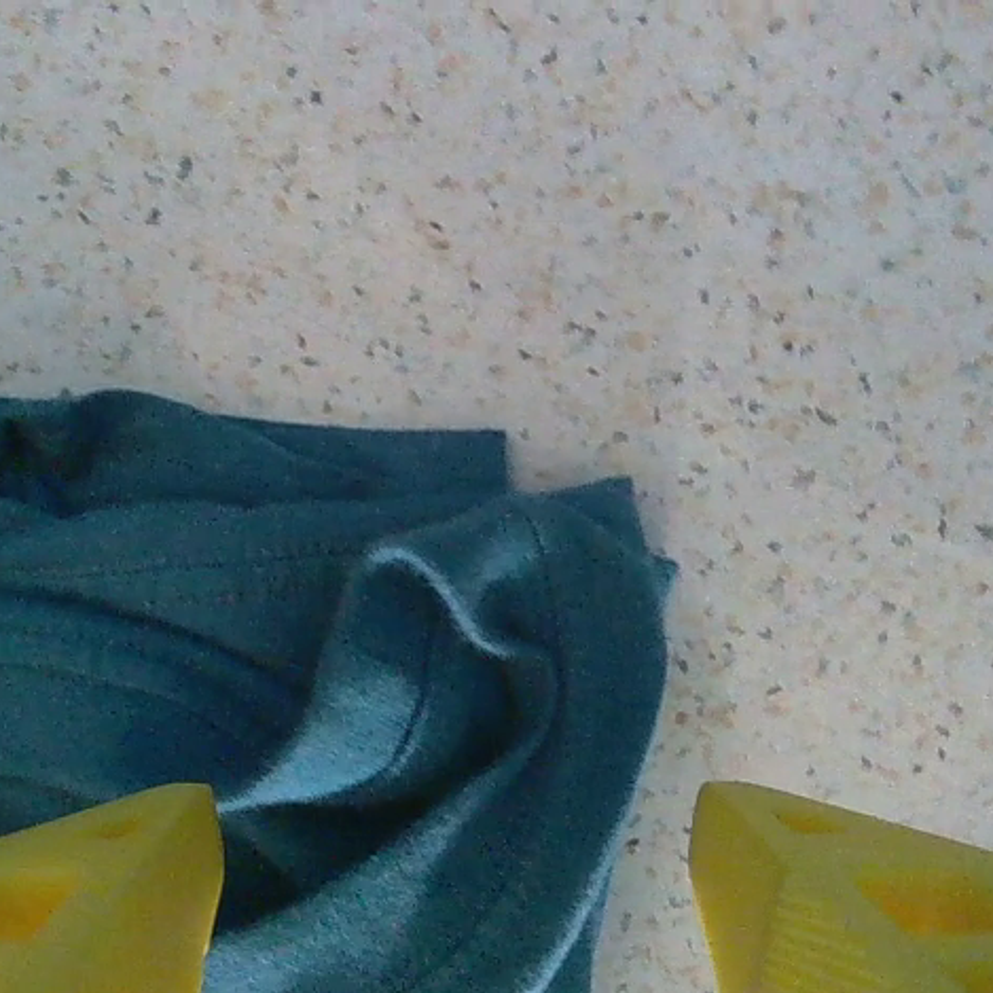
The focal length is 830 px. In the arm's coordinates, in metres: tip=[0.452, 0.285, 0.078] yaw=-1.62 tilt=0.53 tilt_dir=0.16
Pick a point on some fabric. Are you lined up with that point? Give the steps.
Fabric: pixel (45, 608)
Going straight down, the gripper lands at: (477, 763)
Error right in the image ≈ -0.073 m
Error up in the image ≈ 0.022 m
Image right, in the arm's axes = (cos(yaw), sin(yaw)) = (cos(-1.62), sin(-1.62)) = (-0.049, -0.999)
Image up, in the arm's axes = (-sin(yaw), cos(yaw)) = (0.999, -0.049)
Move = error right * image right + error up * image up = -0.073 * (-0.049, -0.999) + 0.022 * (0.999, -0.049) = (0.026, 0.072) m
Target = tip + move = (0.452, 0.285) + (0.026, 0.072) = (0.478, 0.357) m
Length of the move = sqrt(0.026^2 + 0.072^2) = 0.077 m
Lined up (within 0.02 m)? 0.077 >= 0.02, so no
